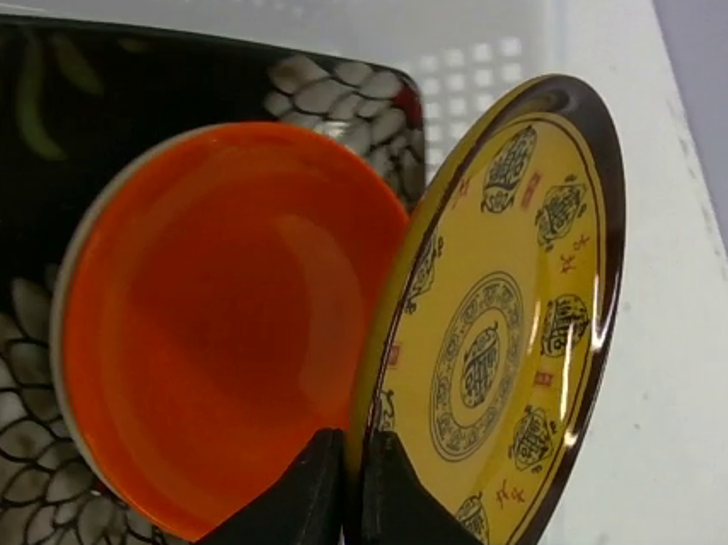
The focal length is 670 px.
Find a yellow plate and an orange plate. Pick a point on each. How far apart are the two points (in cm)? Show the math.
Yellow plate: at (481, 367), depth ≈ 19.9 cm
Orange plate: at (219, 290), depth ≈ 22.5 cm
Offset in the image plane ≈ 8.9 cm
Depth offset = 22.5 - 19.9 = 2.6 cm
Distance = √(offset in the image plane² + depth offset²) = √(8.9² + 2.6²) = 9.3 cm
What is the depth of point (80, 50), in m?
0.191
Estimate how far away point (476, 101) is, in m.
0.288
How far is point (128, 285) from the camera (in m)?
0.204
